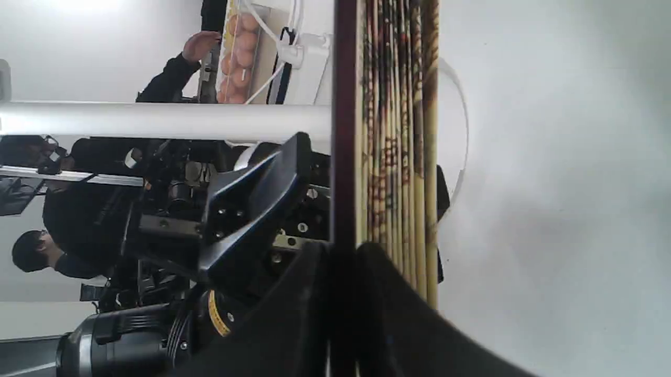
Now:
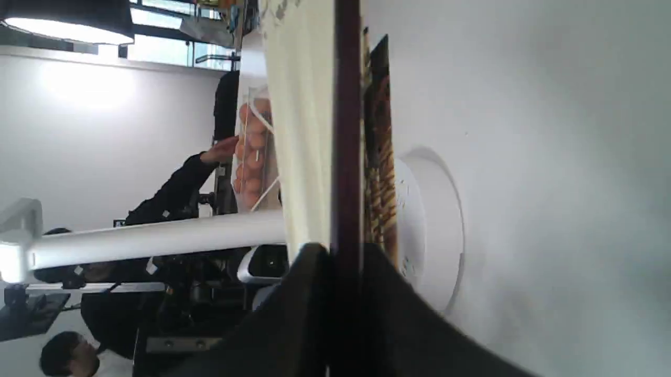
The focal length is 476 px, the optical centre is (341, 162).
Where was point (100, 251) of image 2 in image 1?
[74, 125]
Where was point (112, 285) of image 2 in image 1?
[89, 175]
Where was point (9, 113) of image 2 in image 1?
out of view
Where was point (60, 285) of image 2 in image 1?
[34, 169]
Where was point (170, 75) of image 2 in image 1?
out of view
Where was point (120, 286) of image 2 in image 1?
[97, 177]
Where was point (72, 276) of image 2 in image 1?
[47, 162]
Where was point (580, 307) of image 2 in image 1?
[585, 234]
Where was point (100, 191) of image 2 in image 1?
[80, 81]
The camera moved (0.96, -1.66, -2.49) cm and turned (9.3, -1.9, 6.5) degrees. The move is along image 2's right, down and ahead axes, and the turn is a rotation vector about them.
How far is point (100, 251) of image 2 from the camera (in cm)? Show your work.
Same point in image 1: (74, 125)
Lens distortion: small
Without the rotation = (74, 125) rotated by (-9.3, 1.9, -6.5) degrees = (95, 232)
Disparity in y = 232 - 251 = -19 px
Pixels from centre = 232 - 162 = 70 px
Depth = (focal length * move down - pixels from centre * move ahead) / disparity = (476 * (-1.66) - 70 * (-2.49)) / (-19) = (-790.16 - (-174.3)) / (-19) = -615.86 / (-19) = 32.4 cm
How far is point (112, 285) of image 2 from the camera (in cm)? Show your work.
Same point in image 1: (89, 175)
Lens distortion: small
Without the rotation = (89, 175) rotated by (-9.3, 1.9, -6.5) degrees = (111, 280)
Disparity in y = 280 - 285 = -5 px, too small to triangulate
Depth by eye ~ 141.1 cm
